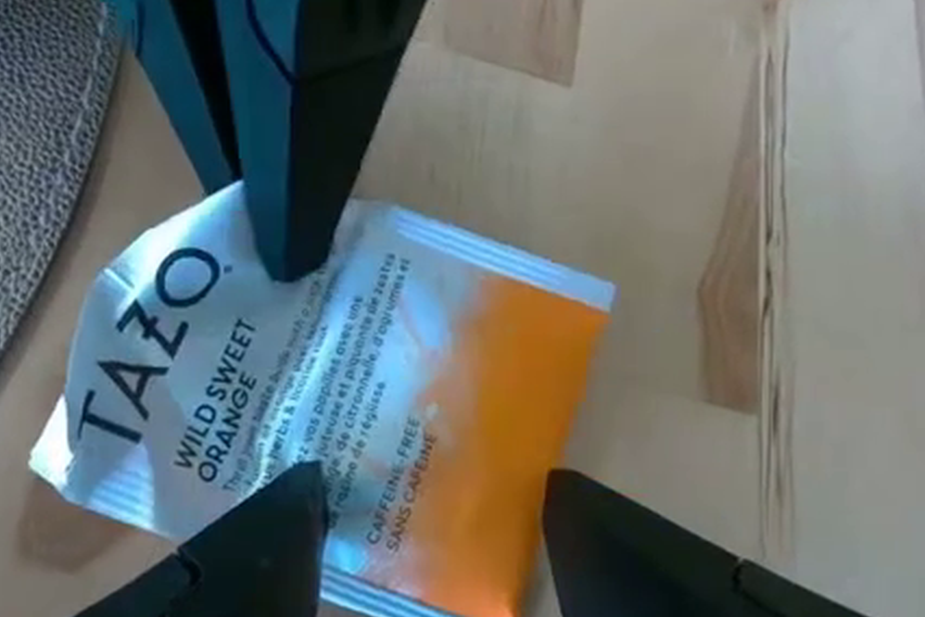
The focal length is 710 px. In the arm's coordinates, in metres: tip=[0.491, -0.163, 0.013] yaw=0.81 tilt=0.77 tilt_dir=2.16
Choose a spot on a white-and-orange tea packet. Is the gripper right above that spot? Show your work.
White-and-orange tea packet: pixel (335, 431)
Spot straight below the gripper: (448, 505)
Offset right in the image ≈ -0.018 m
Offset up in the image ≈ 0.010 m
Image right, in the arm's axes = (cos(yaw), sin(yaw)) = (cos(0.81), sin(0.81)) = (0.689, 0.724)
Image up, in the arm's axes = (-sin(yaw), cos(yaw)) = (-0.724, 0.689)
Move = offset right * image right + offset up * image up = -0.018 * (0.689, 0.724) + 0.010 * (-0.724, 0.689) = (-0.020, -0.006) m
Goal = tip + move = (0.491, -0.163) + (-0.020, -0.006) = (0.471, -0.169) m
Length of the move = sqrt((-0.020)^2 + (-0.006)^2) = 0.021 m
Lined up (within 0.02 m)? 0.021 >= 0.02, so no
